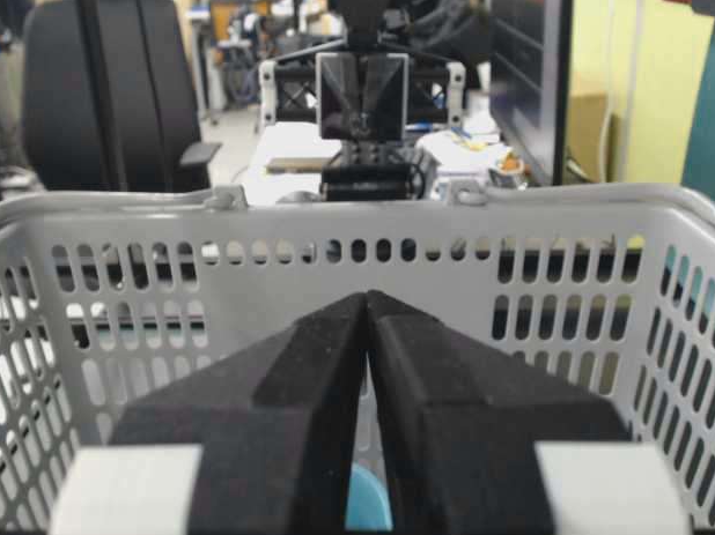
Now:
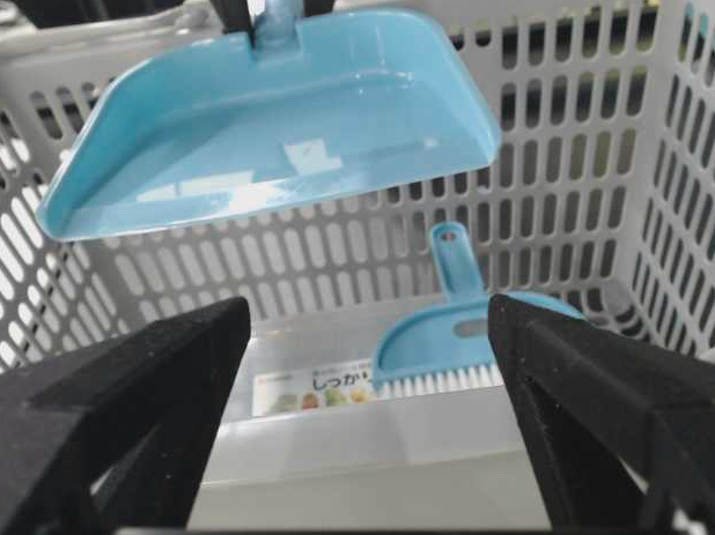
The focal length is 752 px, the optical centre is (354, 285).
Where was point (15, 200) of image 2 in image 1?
[15, 344]
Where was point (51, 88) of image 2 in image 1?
[74, 245]
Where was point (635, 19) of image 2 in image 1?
[621, 255]
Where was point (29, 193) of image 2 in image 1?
[30, 342]
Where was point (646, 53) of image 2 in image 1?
[630, 285]
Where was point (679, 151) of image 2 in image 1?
[659, 378]
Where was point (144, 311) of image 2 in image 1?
hidden
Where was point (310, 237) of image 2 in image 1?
hidden
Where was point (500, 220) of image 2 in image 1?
hidden
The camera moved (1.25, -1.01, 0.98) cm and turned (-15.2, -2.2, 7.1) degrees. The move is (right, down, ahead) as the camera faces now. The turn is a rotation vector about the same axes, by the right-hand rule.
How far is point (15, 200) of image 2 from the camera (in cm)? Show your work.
Match in image 1: (15, 344)
Lens distortion: small
Corrected for the turn = (15, 344) rotated by (15.2, 2.2, -7.1) degrees = (44, 184)
Shift in x = 44 - 15 = 29 px
Pixels from centre = 44 - 354 = -310 px
Depth = (focal length · move right - pixels from centre · move ahead) / shift = (752 · 1.25 - (-310) · 0.98) / 29 = (940 - (-303.8)) / 29 = 1243.8 / 29 = 42.9 cm
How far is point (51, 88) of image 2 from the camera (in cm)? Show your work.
Match in image 1: (74, 245)
Lens distortion: small
Corrected for the turn = (74, 245) rotated by (15.2, 2.2, -7.1) degrees = (79, 75)
Shift in x = 79 - 51 = 28 px
Pixels from centre = 79 - 354 = -275 px
Depth = (focal length · move right - pixels from centre · move ahead) / shift = (752 · 1.25 - (-275) · 0.98) / 28 = (940 - (-269.5)) / 28 = 1209.5 / 28 = 43.2 cm
